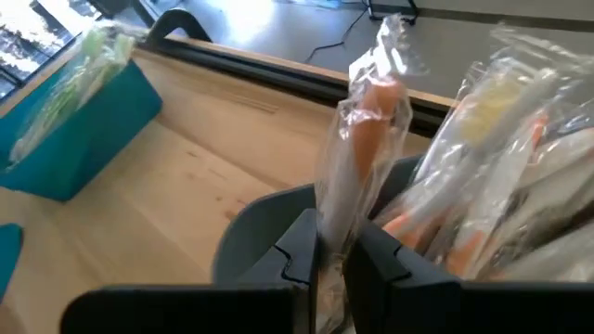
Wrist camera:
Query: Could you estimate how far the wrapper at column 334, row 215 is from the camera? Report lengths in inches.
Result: 3.2 in
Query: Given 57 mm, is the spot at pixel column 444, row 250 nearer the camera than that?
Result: No
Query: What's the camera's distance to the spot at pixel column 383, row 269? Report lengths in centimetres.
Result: 6.3 cm
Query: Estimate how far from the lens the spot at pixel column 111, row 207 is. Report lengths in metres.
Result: 0.315 m
